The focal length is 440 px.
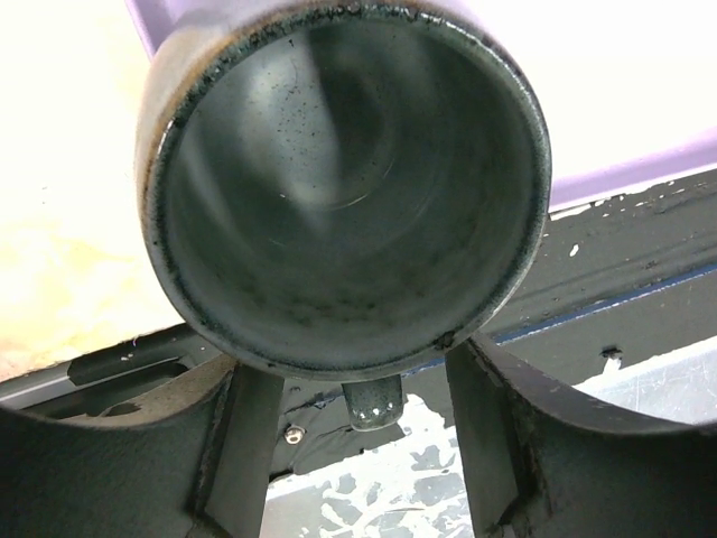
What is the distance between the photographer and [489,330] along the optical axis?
22.3cm

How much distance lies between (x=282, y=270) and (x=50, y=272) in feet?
0.359

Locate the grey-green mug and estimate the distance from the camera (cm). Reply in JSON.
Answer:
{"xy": [336, 191], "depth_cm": 14.6}

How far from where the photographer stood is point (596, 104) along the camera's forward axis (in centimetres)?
17.3

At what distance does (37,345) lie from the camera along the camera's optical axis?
18.2 centimetres

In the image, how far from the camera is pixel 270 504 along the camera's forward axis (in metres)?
0.259

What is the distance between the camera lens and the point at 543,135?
3.13 inches

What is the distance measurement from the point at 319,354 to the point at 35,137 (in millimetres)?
124

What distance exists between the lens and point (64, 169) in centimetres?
15.0

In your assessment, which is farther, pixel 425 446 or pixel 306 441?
pixel 425 446

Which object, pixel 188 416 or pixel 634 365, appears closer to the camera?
pixel 188 416

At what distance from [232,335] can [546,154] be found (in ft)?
0.233

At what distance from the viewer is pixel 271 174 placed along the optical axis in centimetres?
13.5

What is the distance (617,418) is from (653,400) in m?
0.271

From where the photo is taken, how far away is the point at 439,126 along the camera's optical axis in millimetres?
117

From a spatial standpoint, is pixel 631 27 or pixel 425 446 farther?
pixel 425 446

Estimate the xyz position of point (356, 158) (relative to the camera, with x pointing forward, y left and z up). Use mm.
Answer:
(144, 2, 36)

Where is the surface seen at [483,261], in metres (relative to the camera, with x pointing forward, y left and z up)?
(0.105, -0.029, 0.002)
